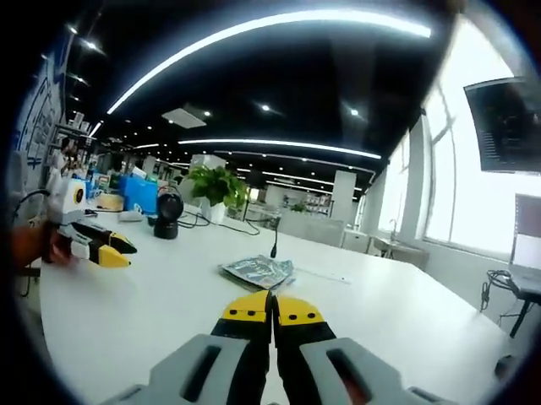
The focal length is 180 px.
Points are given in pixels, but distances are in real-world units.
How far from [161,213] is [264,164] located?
4868 millimetres

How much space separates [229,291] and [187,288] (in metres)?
0.077

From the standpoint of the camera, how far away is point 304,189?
4.876 metres

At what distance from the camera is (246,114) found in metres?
3.419

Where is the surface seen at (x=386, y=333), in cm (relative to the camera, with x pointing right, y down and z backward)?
(17.9, 21.1, -20.3)

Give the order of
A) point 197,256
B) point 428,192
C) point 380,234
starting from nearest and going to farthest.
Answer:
point 197,256 < point 428,192 < point 380,234

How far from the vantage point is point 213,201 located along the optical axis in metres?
0.917

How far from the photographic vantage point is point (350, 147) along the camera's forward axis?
3.832 meters

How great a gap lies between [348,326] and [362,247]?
278.9 centimetres

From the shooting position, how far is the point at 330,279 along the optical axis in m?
0.449

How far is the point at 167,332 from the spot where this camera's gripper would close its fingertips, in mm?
170

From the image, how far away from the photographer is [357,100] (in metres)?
2.304

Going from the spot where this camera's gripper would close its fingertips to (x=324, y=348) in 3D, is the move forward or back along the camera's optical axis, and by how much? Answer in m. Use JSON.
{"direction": "back", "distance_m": 0.072}

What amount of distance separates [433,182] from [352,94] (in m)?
1.760

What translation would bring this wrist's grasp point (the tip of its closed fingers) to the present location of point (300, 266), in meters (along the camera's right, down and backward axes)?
(0.053, 0.125, -0.402)

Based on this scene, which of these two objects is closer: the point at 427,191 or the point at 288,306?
the point at 288,306

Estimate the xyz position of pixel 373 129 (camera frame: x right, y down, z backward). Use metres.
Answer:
(1.815, -1.528, -2.903)

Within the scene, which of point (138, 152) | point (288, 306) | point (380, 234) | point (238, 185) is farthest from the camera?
point (138, 152)

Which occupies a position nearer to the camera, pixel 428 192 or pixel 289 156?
pixel 428 192

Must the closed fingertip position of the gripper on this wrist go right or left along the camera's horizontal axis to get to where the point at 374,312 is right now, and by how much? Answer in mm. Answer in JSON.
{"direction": "right", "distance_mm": 180}

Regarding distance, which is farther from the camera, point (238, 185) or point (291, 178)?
point (291, 178)

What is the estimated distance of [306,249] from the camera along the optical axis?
0.787m

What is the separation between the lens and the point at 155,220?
1.462ft

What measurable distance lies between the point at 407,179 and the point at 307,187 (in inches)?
114.64

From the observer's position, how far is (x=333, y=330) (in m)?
0.221

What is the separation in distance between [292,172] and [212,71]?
348.9 cm

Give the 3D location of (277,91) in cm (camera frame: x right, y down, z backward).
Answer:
(-3.6, -196.9, -256.5)
